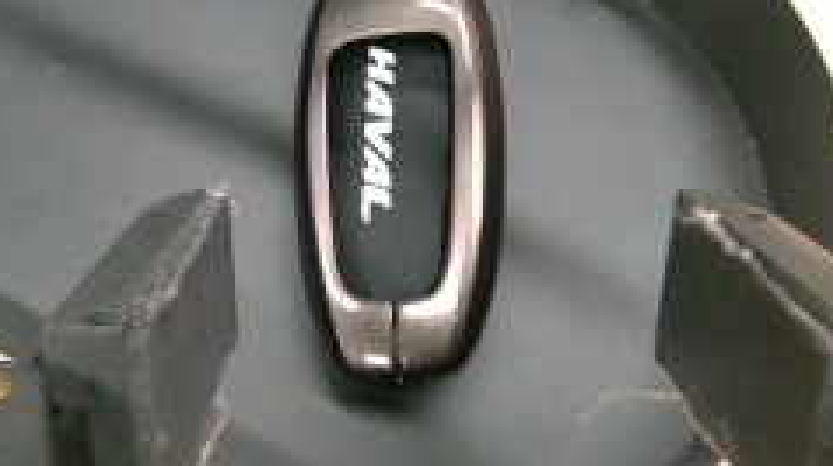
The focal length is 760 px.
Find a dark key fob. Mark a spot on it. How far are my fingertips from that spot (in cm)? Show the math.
Where the fingertips would meet: at (447, 261), depth ≈ 11.2 cm
Dark key fob: at (400, 82), depth ≈ 15.1 cm
Forward = object depth − fingertip depth = 15.1 − 11.2 = 3.9 cm
Right of the fingertips ≈ -0.6 cm
Down from the fingertips ≈ -3.3 cm
Distance = √(forward² + right² + down²) = √(3.9² + (-0.6)² + (-3.3)²) = 5.1 cm
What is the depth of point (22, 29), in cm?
18.0
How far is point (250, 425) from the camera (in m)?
0.14
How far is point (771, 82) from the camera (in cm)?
16.6
